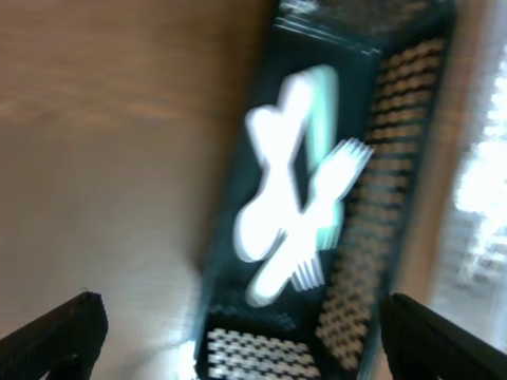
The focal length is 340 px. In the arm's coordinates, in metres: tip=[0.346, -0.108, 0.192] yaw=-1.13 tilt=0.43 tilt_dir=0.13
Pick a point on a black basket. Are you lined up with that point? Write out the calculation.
Black basket: pixel (303, 338)
Where the gripper would land: (205, 217)
Offset right in the picture ≈ 0.086 m
Offset up in the picture ≈ -0.106 m
Picture right, in the arm's axes = (cos(yaw), sin(yaw)) = (cos(-1.13), sin(-1.13)) = (0.427, -0.904)
Picture up, in the arm's axes = (-sin(yaw), cos(yaw)) = (0.904, 0.427)
Move = offset right × picture right + offset up × picture up = 0.086 × (0.427, -0.904) + (-0.106) × (0.904, 0.427) = (-0.059, -0.123) m
Target = tip + move = (0.346, -0.108) + (-0.059, -0.123) = (0.287, -0.231) m
Length of the move = √((-0.059)² + (-0.123)²) = 0.136 m
Lined up (within 0.02 m)? 0.136 ≥ 0.02, so no
